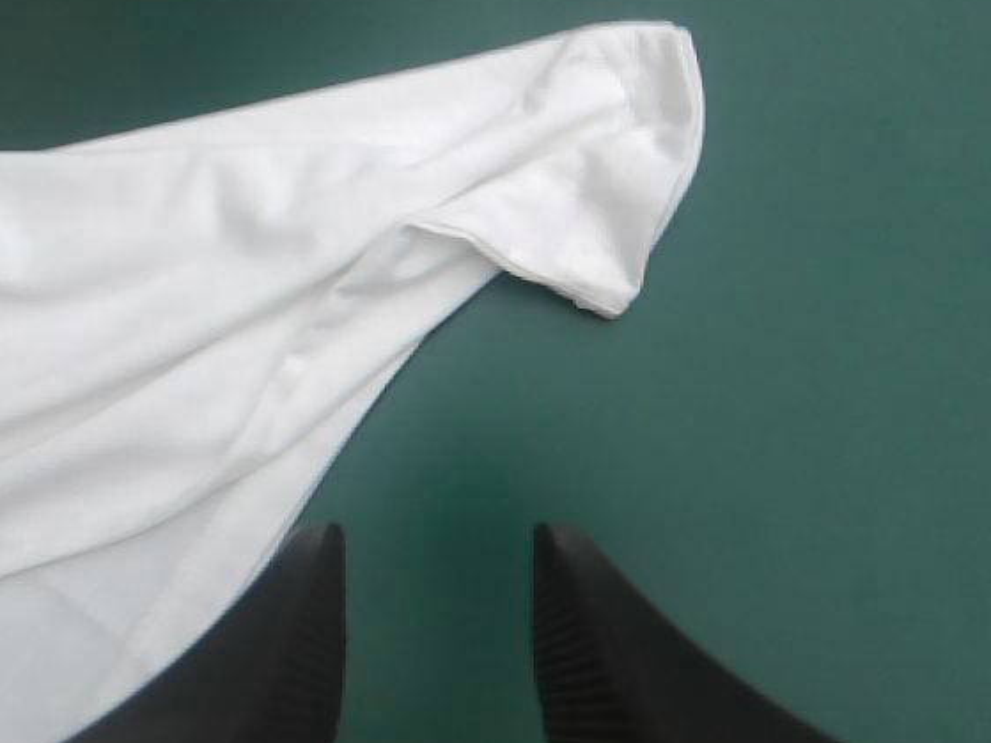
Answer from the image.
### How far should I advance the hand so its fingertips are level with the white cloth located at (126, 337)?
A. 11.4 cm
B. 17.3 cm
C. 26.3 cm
B

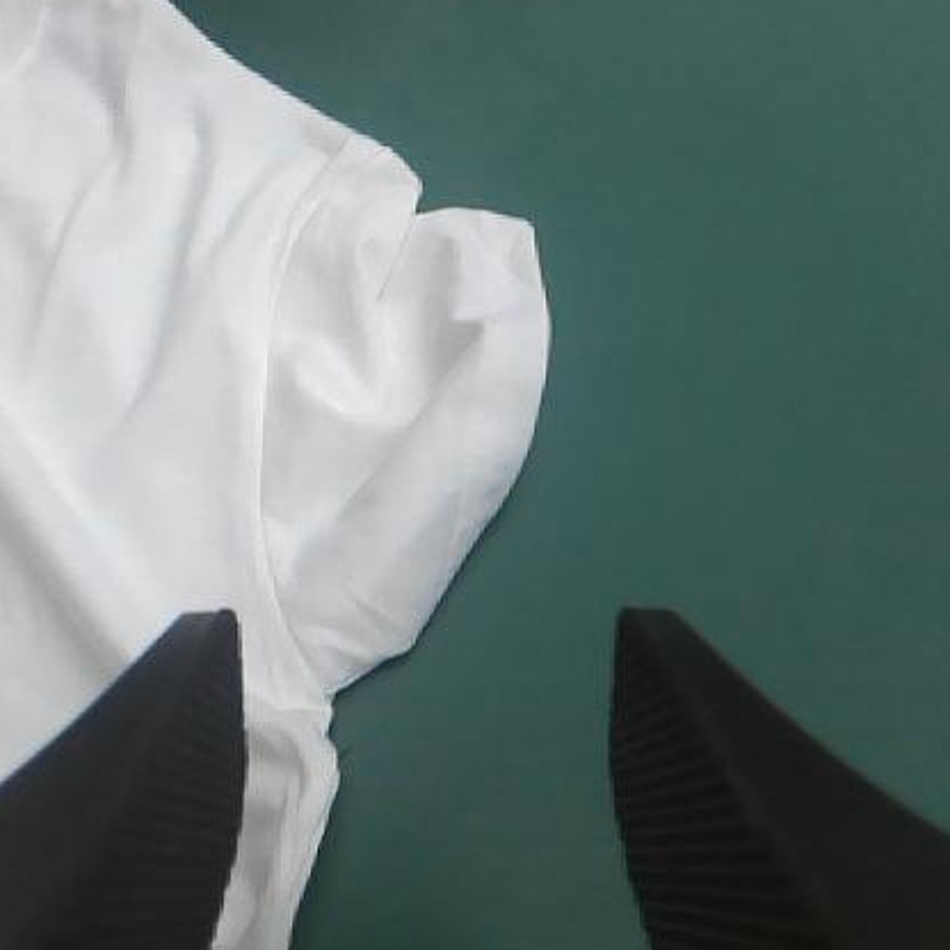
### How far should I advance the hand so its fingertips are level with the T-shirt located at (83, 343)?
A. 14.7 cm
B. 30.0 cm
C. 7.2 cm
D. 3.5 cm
B

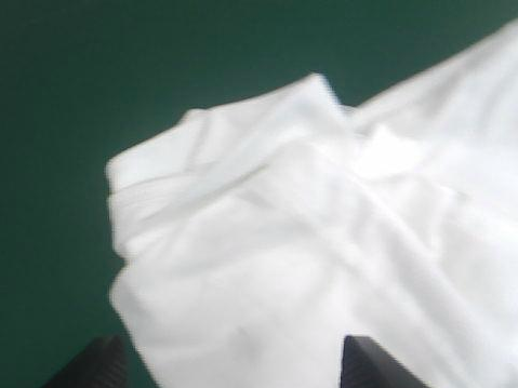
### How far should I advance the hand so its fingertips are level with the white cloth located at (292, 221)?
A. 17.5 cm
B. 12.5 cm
B

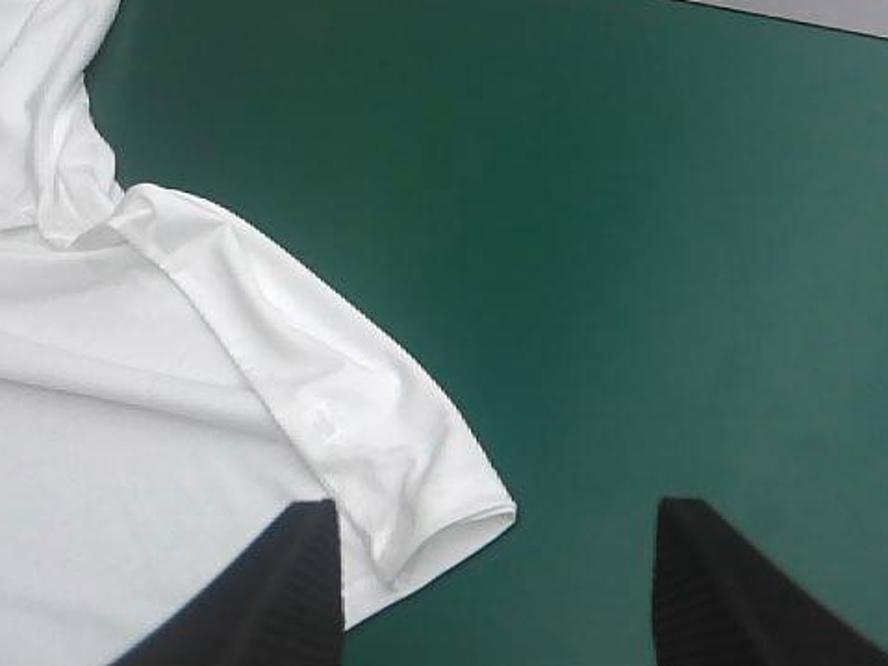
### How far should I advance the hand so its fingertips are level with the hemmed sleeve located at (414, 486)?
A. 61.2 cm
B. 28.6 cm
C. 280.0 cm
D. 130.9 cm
B

